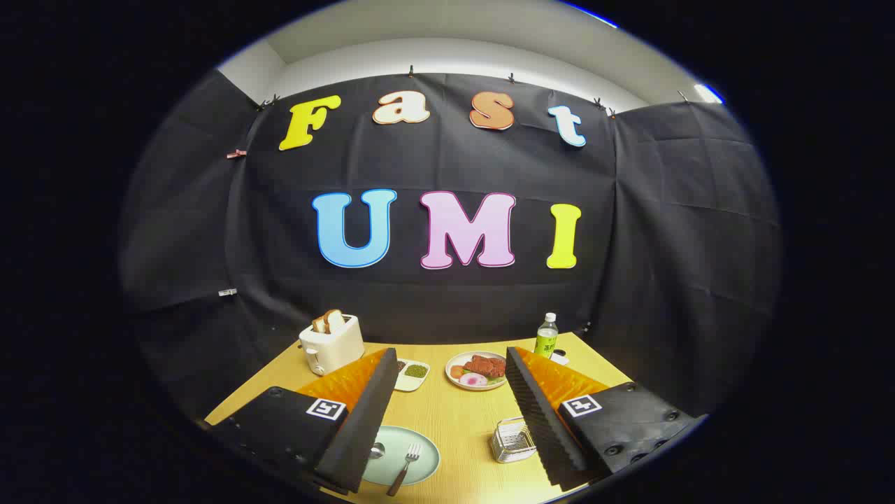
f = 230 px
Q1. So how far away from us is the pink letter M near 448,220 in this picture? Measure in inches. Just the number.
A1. 32.6

